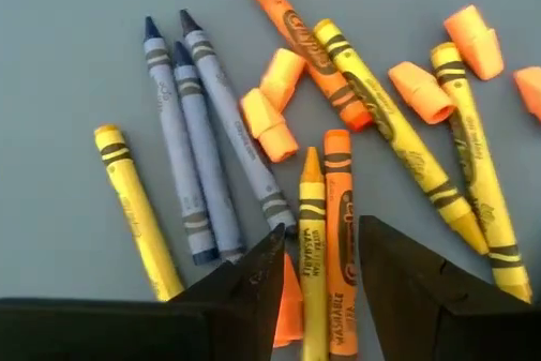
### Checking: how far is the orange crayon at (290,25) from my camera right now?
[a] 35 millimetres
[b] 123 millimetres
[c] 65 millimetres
[b]

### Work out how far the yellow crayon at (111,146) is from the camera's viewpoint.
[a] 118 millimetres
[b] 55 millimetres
[a]

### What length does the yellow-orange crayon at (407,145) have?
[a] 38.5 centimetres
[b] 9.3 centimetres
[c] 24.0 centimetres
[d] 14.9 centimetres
[b]

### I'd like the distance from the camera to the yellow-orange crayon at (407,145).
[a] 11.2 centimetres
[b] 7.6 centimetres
[a]

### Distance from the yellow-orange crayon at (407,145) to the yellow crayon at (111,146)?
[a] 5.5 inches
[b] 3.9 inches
[b]

